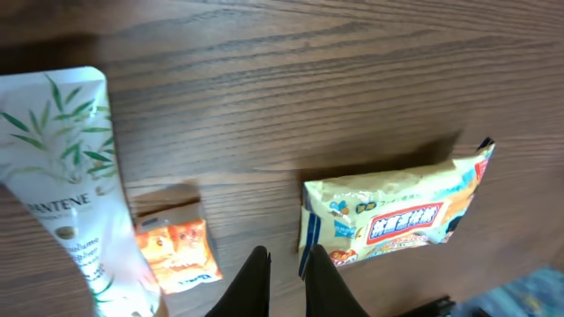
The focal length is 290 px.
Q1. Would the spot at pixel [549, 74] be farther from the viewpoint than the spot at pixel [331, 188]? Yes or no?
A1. yes

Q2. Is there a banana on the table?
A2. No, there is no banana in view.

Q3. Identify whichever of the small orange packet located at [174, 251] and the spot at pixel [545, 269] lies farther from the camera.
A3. I think the spot at pixel [545, 269].

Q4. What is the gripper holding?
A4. Nothing visible.

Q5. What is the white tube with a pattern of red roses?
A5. The pattern is green leaves, not red roses.

